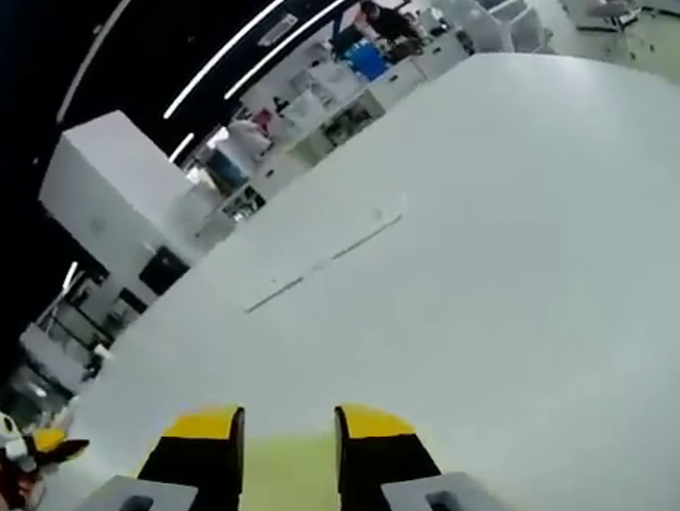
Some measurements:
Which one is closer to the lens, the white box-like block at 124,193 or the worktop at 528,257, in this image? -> worktop
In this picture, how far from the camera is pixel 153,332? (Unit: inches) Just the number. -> 34
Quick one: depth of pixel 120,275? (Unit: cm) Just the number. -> 283
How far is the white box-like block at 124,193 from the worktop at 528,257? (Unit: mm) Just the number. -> 3105
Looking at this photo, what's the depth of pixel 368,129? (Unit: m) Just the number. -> 0.85
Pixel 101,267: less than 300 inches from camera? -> Yes.
